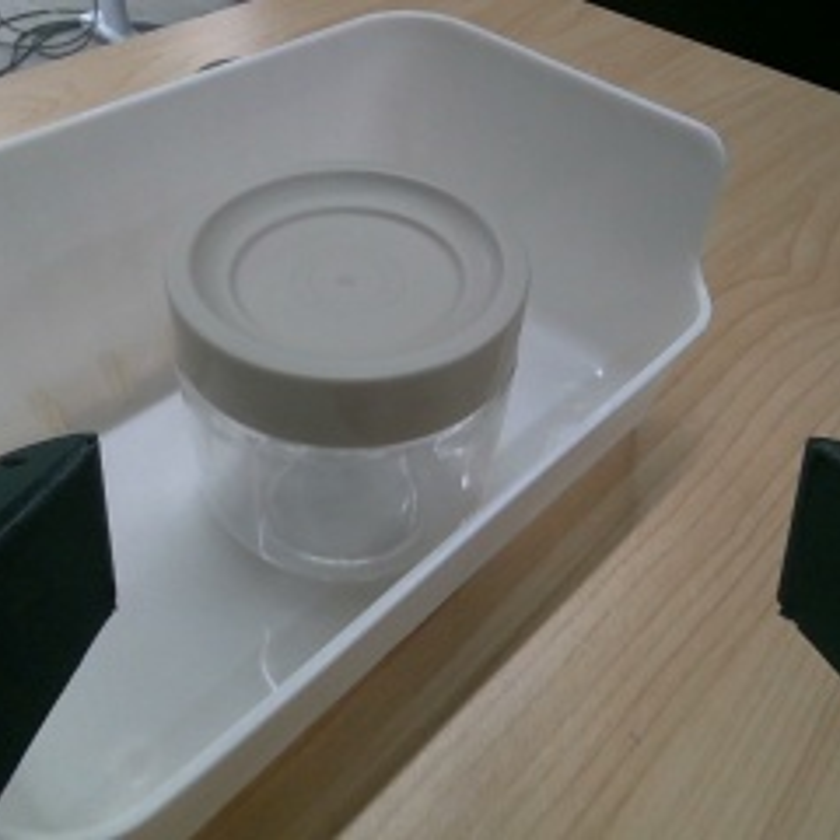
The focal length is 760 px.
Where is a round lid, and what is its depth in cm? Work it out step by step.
Pixel: (348, 278)
Endpoints: (173, 308), (523, 308)
Span in the image = 523 - 173 = 350 px
Real span: about 7.1 cm
Distance from the camera = focal length * real span / span in the image = 760 * 7.1 / 350 = 15.4 cm
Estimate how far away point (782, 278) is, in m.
0.316
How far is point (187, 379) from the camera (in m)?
0.162
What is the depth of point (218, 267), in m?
0.165
